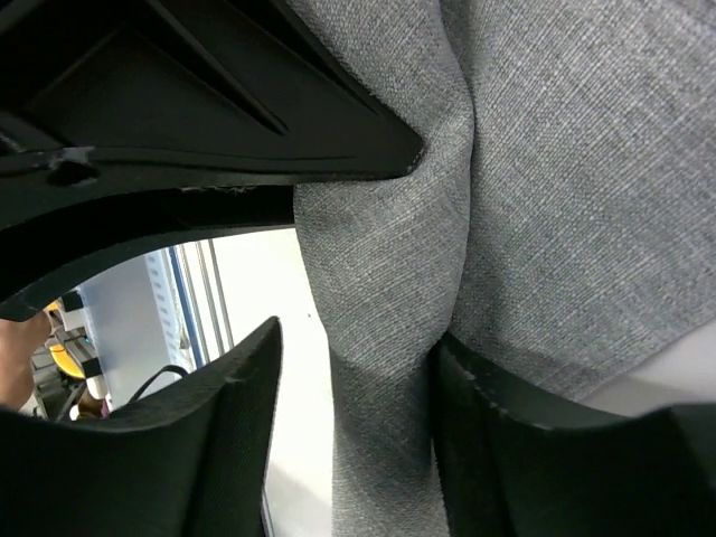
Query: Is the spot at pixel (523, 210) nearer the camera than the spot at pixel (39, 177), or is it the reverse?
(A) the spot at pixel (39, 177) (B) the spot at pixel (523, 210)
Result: A
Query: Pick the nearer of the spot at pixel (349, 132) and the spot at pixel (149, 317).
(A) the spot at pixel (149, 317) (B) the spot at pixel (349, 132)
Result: B
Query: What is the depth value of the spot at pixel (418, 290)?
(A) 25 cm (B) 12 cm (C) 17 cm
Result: B
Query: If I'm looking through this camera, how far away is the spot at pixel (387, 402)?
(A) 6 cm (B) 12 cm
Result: B
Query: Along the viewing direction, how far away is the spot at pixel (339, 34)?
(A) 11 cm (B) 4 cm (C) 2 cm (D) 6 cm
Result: A
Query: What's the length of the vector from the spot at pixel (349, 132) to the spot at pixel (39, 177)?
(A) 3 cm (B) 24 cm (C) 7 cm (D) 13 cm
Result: C
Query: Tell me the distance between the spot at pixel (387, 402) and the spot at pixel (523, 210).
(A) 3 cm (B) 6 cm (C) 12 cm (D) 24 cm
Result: B
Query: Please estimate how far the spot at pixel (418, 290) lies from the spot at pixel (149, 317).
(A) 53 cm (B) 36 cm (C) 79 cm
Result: B
